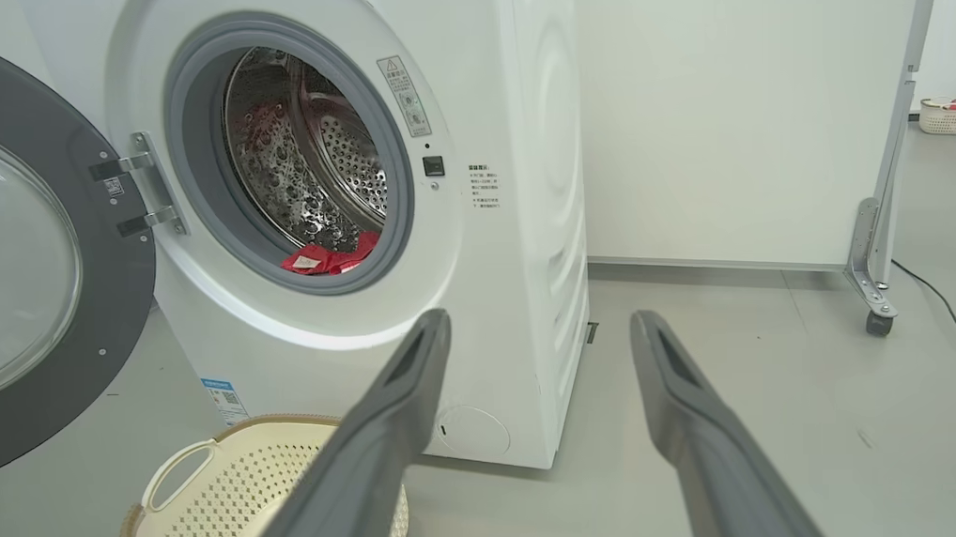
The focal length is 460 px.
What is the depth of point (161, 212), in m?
0.566
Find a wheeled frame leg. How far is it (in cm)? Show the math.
Location: (879, 322)
Edge pixels: (858, 212), (878, 335)
Size in the image = √((878 − 858)² + (335 − 212)²) = 125 px
True size ≈ 23.8 cm
Depth = focal length × true size ÷ size in the image = 460 × 23.8 ÷ 125 = 87.6 cm
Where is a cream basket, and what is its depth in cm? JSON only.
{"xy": [190, 536], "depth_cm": 54.4}
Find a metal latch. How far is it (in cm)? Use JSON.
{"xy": [144, 161], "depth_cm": 53.9}
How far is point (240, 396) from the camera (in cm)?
71.8
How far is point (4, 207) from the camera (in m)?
0.426
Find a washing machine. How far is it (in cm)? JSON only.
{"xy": [398, 170], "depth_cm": 48.3}
